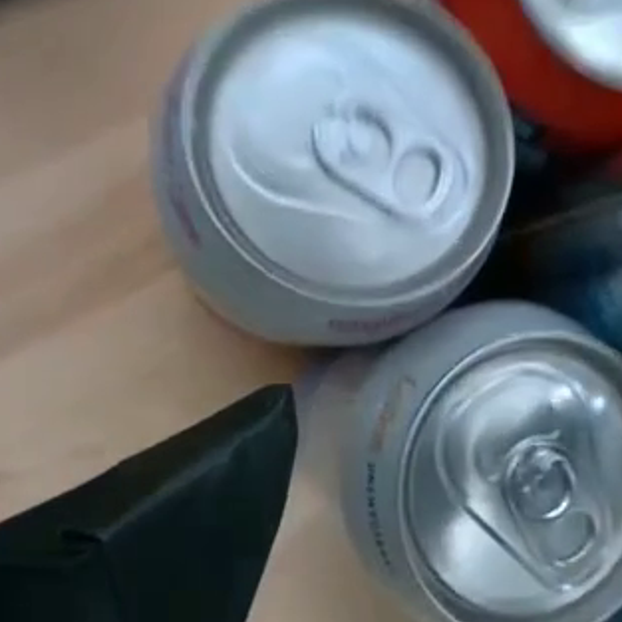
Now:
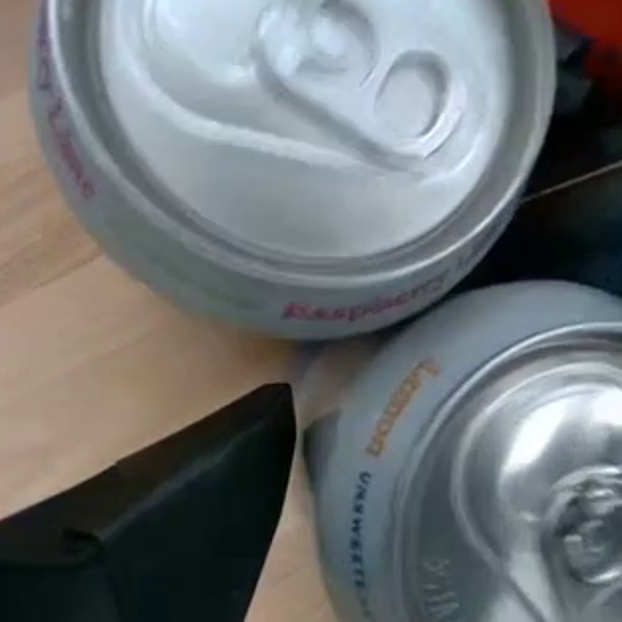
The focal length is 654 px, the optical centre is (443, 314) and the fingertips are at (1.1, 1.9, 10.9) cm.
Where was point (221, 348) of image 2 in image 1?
[244, 359]
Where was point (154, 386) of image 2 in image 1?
[186, 390]
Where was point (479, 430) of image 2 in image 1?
[454, 412]
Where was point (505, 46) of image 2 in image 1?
[481, 140]
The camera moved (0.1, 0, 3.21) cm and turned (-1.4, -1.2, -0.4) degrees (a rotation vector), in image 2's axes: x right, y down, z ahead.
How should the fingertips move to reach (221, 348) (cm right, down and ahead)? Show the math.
Same point in image 1: (244, 359)
Lens distortion: small
Without the rotation = (244, 359) rotated by (1.4, 1.2, 0.4) degrees = (259, 341)
Shift in x = 259 − 221 = 38 px
Pixels from centre = 259 − 443 = -184 px
Depth = (focal length × move right − pixels from centre × move ahead) / shift = (654 × 0.1 − (-184) × 3.21) / 38 = (65.4 − (-590.64)) / 38 = 656.04 / 38 = 17.3 cm
Right of the camera = (x − centre x) × depth / focal length = (221 − 443) × 17.3 / 654 = -5.9 cm
Down from the camera = (y − centre y) × depth / focal length = (348 − 314) × 17.3 / 654 = 0.9 cm
From the fingertips = (right, down, depth) − fingertips = (-5.9, 0.9, 17.3) − (1.1, 1.9, 10.9) = (-7.0, -1.0, 6.4) cm
Would the fingertips close on that exact spot? no
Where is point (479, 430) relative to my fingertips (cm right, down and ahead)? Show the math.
Same point in image 1: (454, 412)
Lens distortion: small
Without the rotation = (454, 412) rotated by (1.4, 1.2, 0.4) degrees = (467, 396)
Shift in y = 396 − 430 = -34 px
Pixels from centre = 396 − 314 = 82 px
Depth = (focal length × move down − pixels from centre × move ahead) / shift = (654 × 0 − 82 × 3.21) / (-34) = (0 − 263.22) / (-34) = -263.22 / (-34) = 7.7 cm
Right of the camera = (x − centre x) × depth / focal length = (479 − 443) × 7.7 / 654 = 0.4 cm
Down from the camera = (y − centre y) × depth / focal length = (430 − 314) × 7.7 / 654 = 1.4 cm
From the fingertips = (right, down, depth) − fingertips = (0.4, 1.4, 7.7) − (1.1, 1.9, 10.9) = (-0.7, -0.5, -3.2) cm
Would the fingertips close on that exact spot? maybe
